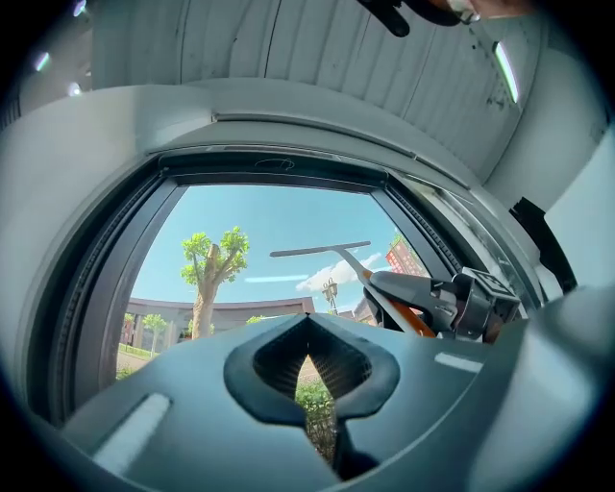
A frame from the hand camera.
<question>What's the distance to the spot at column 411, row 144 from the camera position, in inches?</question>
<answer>43.1 inches</answer>
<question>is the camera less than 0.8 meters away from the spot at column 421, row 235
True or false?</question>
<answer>True</answer>
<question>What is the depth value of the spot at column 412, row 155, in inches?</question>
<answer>43.6 inches</answer>
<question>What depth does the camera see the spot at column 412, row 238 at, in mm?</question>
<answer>386 millimeters</answer>
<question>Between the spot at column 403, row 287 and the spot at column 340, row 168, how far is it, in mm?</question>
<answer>425 millimeters</answer>
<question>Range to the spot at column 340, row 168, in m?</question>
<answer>0.444 meters</answer>
